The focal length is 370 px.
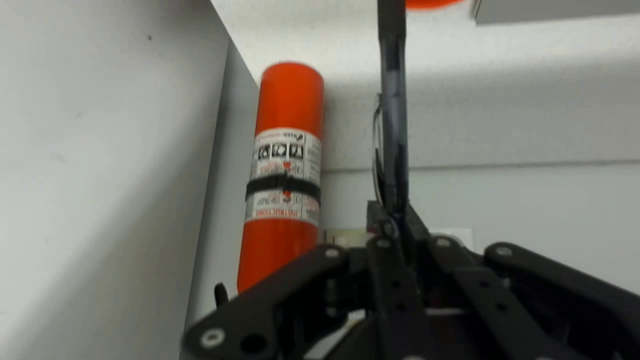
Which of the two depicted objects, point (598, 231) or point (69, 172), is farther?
point (598, 231)

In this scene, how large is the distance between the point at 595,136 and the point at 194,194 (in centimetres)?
49.7

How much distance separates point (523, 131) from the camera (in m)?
0.45

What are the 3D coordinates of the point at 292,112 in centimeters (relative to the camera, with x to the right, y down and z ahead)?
(-3.3, -7.9, 42.0)

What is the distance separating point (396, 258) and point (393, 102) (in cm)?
6.0

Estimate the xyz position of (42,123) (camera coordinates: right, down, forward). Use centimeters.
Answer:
(-20.3, -4.2, 26.7)

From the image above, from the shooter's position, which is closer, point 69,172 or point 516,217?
point 69,172

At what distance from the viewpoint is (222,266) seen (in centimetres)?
47.4

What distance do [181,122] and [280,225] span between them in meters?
0.18

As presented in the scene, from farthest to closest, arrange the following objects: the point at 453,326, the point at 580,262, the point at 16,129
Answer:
the point at 580,262 → the point at 16,129 → the point at 453,326

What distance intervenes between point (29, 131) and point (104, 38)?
11.0cm

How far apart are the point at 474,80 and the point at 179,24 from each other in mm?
358

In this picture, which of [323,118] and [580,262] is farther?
[323,118]

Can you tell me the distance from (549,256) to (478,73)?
0.23 meters

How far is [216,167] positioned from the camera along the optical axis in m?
0.51

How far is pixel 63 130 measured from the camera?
11.15 inches

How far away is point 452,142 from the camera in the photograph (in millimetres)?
467

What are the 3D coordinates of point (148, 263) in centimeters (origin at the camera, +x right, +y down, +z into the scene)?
(-18.2, 8.6, 38.7)

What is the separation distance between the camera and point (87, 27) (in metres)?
0.30

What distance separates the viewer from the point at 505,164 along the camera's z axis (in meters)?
0.45

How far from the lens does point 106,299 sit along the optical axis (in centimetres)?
33.2

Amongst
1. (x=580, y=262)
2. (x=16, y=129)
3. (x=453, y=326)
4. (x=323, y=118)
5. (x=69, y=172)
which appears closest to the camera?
(x=453, y=326)

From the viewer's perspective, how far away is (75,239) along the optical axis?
0.978 ft
